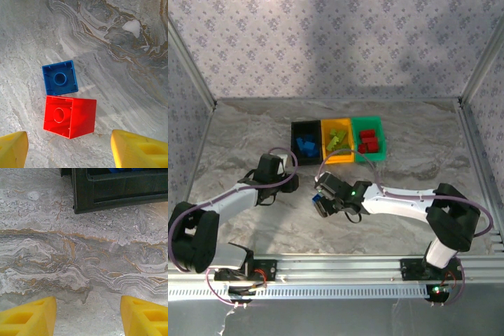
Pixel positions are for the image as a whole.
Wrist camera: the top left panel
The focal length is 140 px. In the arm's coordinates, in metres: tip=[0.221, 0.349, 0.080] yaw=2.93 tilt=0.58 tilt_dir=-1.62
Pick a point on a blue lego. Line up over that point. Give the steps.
Blue lego: at (59, 77)
Going straight down, the gripper lands at: (71, 133)
Error right in the picture ≈ -0.014 m
Error up in the picture ≈ 0.050 m
Picture right, in the arm's axes = (cos(yaw), sin(yaw)) = (cos(2.93), sin(2.93)) = (-0.978, 0.210)
Picture up, in the arm's axes = (-sin(yaw), cos(yaw)) = (-0.210, -0.978)
Move = error right × picture right + error up × picture up = -0.014 × (-0.978, 0.210) + 0.050 × (-0.210, -0.978) = (0.003, -0.052) m
Goal = tip + move = (0.221, 0.349) + (0.003, -0.052) = (0.224, 0.297) m
Length of the move = √(0.003² + (-0.052)²) = 0.052 m
Lined up before the move (within 0.02 m)? 0.052 ≥ 0.02, so no
